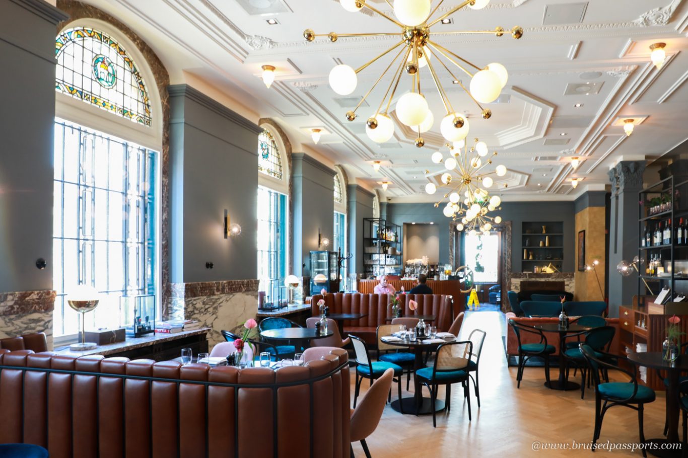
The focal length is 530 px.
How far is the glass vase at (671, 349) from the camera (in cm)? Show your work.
Edges: (669, 337), (669, 362)
Physical size ≈ 24.1 cm
Apparent size = 362 − 337 = 25 px
Depth = focal length × physical size / apparent size = 530 × 24.1 / 25 = 510.9 cm
